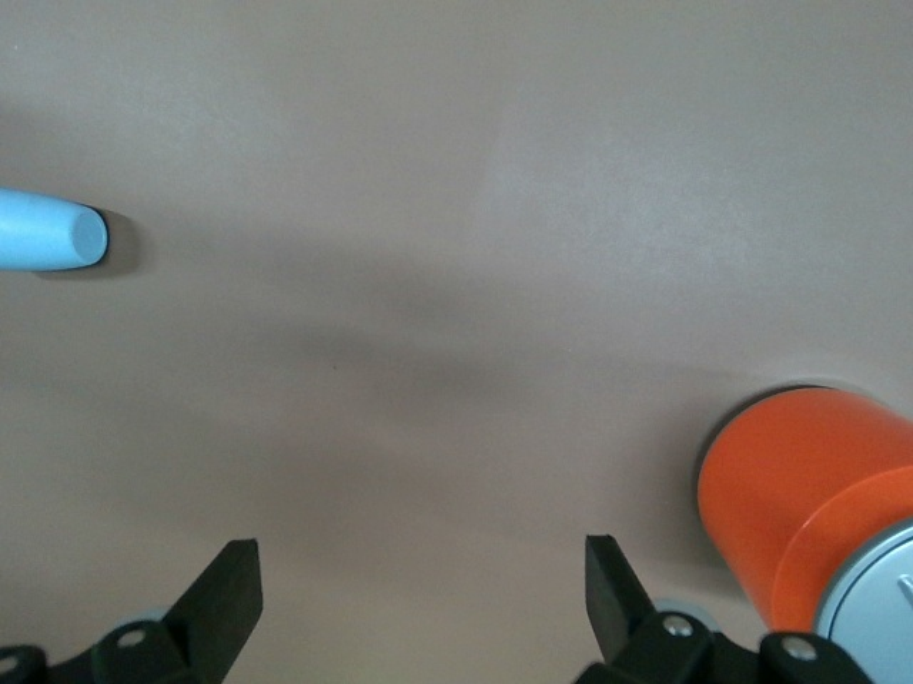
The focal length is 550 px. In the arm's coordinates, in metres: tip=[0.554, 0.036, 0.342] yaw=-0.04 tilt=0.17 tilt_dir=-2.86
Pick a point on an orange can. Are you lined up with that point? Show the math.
Orange can: pixel (806, 473)
Where the gripper would land: (506, 346)
Offset right in the picture ≈ 0.202 m
Offset up in the picture ≈ -0.056 m
Picture right, in the arm's axes = (cos(yaw), sin(yaw)) = (cos(-0.04), sin(-0.04)) = (0.999, -0.040)
Picture up, in the arm's axes = (-sin(yaw), cos(yaw)) = (0.040, 0.999)
Move = offset right × picture right + offset up × picture up = 0.202 × (0.999, -0.040) + (-0.056) × (0.040, 0.999) = (0.200, -0.064) m
New position = tip + move = (0.554, 0.036) + (0.200, -0.064) = (0.754, -0.028) m
Distance to move = √(0.200² + (-0.064)²) = 0.210 m
Lined up (within 0.02 m)? 0.210 ≥ 0.02, so no
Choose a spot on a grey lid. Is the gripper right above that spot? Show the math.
Grey lid: pixel (866, 604)
Where the gripper would land: (506, 346)
Offset right in the picture ≈ 0.206 m
Offset up in the picture ≈ -0.100 m
Picture right, in the arm's axes = (cos(yaw), sin(yaw)) = (cos(-0.04), sin(-0.04)) = (0.999, -0.040)
Picture up, in the arm's axes = (-sin(yaw), cos(yaw)) = (0.040, 0.999)
Move = offset right × picture right + offset up × picture up = 0.206 × (0.999, -0.040) + (-0.100) × (0.040, 0.999) = (0.202, -0.108) m
New position = tip + move = (0.554, 0.036) + (0.202, -0.108) = (0.756, -0.072) m
Distance to move = √(0.202² + (-0.108)²) = 0.229 m
Lined up (within 0.02 m)? 0.229 ≥ 0.02, so no
